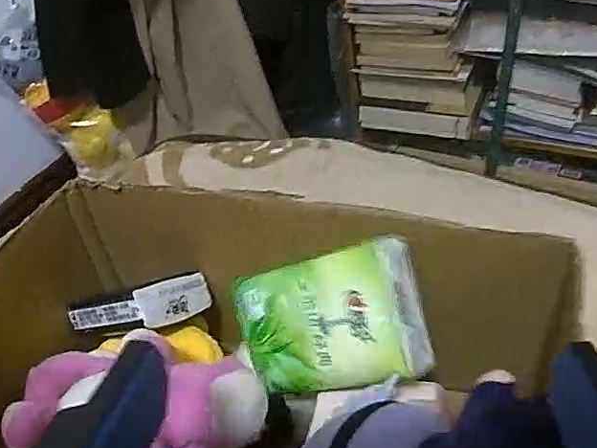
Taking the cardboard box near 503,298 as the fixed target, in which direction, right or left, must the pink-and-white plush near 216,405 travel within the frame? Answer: right
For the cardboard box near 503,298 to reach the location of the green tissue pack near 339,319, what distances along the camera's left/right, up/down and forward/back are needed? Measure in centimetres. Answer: left by 6.7, then down by 0.4, then back by 1.7
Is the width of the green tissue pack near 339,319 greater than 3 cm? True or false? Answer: true
